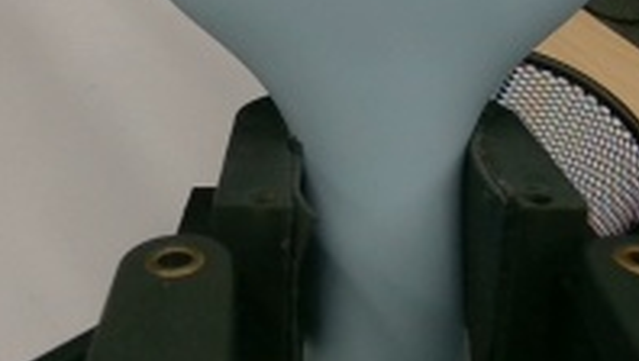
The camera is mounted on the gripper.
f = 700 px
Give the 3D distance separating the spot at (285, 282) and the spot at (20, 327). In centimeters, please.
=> Best guess: 21.0 centimeters.
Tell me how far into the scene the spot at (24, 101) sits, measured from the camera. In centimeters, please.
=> Looks like 31.6 centimeters.
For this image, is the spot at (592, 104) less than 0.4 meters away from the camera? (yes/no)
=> Yes
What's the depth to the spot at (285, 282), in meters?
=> Looks like 0.076 meters.
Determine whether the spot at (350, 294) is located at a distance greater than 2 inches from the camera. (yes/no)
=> Yes
